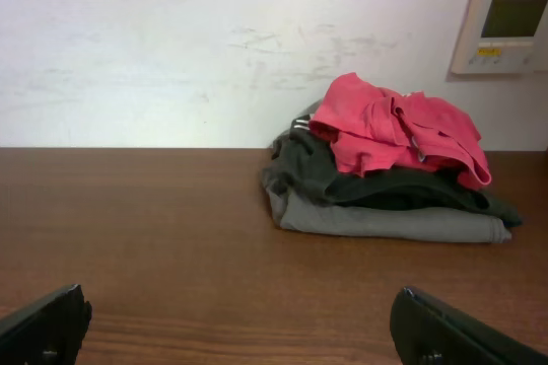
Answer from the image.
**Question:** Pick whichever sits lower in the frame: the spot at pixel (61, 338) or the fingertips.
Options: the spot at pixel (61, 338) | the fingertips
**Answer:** the spot at pixel (61, 338)

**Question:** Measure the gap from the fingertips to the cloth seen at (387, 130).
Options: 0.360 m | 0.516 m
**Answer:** 0.360 m

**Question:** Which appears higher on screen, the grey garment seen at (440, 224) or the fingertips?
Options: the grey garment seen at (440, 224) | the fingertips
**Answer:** the grey garment seen at (440, 224)

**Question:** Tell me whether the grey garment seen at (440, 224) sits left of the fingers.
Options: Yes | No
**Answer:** No

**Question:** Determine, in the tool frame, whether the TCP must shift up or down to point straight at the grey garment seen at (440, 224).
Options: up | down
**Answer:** down

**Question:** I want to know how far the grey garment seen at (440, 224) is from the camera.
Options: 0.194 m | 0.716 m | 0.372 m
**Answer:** 0.372 m

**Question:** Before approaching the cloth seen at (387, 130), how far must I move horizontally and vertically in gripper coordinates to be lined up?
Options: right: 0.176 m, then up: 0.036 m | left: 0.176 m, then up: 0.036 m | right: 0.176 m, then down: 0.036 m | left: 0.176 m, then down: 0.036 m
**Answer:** right: 0.176 m, then down: 0.036 m

